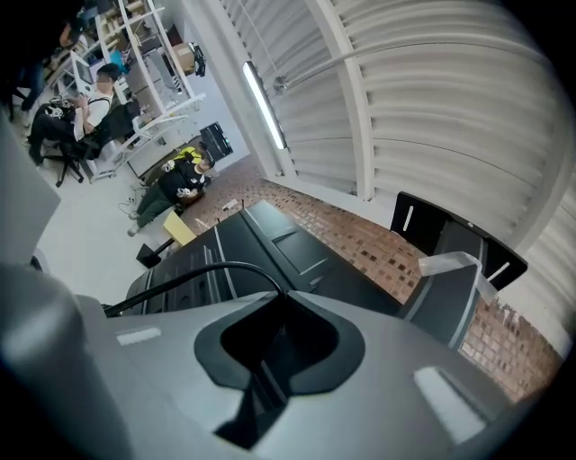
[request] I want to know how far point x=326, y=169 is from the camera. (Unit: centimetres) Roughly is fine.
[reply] 178cm.
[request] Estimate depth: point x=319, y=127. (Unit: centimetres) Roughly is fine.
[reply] 138cm.
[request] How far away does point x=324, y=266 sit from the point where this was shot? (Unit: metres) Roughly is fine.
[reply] 0.28m.
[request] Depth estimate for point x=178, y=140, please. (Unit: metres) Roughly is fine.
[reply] 2.21m.
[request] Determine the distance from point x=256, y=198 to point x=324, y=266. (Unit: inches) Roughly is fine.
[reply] 84in.
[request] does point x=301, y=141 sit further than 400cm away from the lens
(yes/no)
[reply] No.
